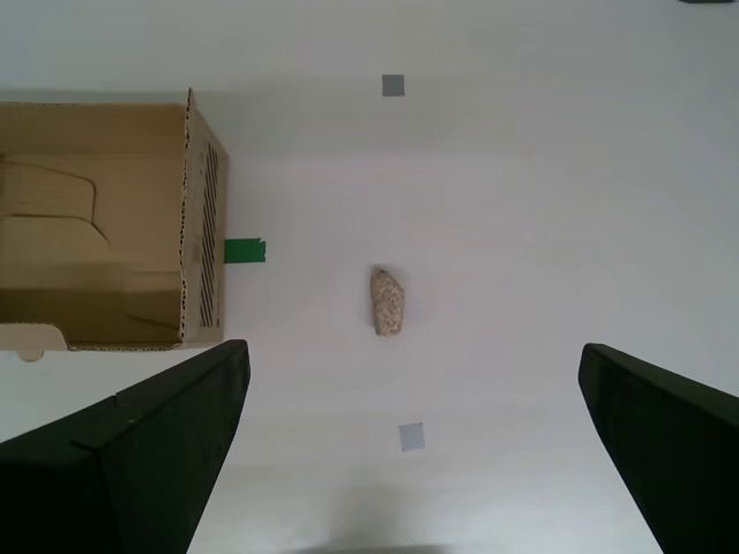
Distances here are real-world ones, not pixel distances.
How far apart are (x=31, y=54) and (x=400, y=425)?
552 mm

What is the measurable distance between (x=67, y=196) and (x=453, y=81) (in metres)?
0.425

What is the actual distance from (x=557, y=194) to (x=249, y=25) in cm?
38.6

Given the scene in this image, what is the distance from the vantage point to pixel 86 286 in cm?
44.1

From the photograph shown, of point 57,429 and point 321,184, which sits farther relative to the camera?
point 321,184

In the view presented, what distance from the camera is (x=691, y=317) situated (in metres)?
0.467

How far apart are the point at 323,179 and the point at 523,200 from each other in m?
0.214

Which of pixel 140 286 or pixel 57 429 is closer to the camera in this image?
pixel 57 429

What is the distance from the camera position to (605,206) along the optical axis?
0.482 m

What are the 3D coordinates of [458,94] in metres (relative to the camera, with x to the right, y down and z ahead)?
(0.090, -0.207, 0.494)

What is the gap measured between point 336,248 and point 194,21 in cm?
30.3

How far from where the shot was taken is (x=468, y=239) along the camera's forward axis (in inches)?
18.56

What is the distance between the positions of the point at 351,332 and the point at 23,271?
0.331 meters

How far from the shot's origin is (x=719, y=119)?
50.3 centimetres

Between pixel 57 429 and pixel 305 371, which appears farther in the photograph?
pixel 305 371

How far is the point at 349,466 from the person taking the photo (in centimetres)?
43.4

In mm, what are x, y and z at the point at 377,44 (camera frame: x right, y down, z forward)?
(-1, -264, 498)

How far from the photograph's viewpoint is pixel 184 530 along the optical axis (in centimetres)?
7.8

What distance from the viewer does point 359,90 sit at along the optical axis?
1.604 ft

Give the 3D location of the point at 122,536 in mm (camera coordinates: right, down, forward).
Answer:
(-36, 36, 63)

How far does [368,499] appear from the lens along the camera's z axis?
43.0cm
